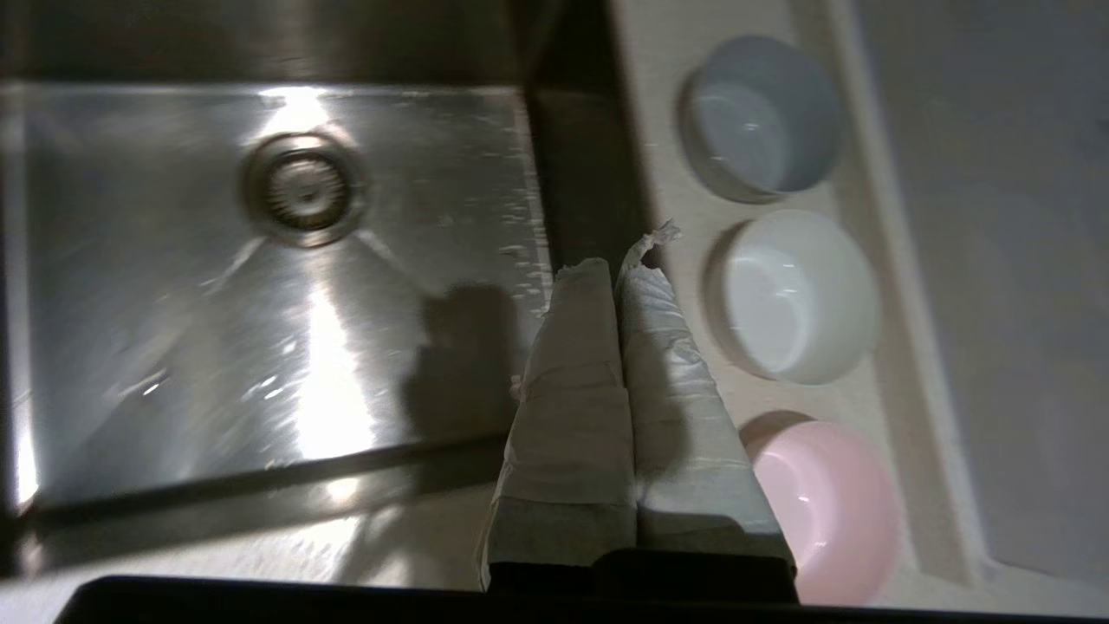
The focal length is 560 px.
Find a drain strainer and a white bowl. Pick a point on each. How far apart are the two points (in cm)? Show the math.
Drain strainer: at (301, 174), depth ≈ 56.1 cm
White bowl: at (794, 297), depth ≈ 41.5 cm
Difference across the image ≈ 45.4 cm
Depth difference = 56.1 - 41.5 = 14.6 cm
Total distance = sqrt(difference across the image^2 + depth difference^2) = sqrt(45.4^2 + 14.6^2) = 47.7 cm
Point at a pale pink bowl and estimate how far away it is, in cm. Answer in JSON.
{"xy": [821, 475], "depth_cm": 38.9}
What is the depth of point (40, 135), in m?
0.515
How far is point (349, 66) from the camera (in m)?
0.553
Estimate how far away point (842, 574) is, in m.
0.376
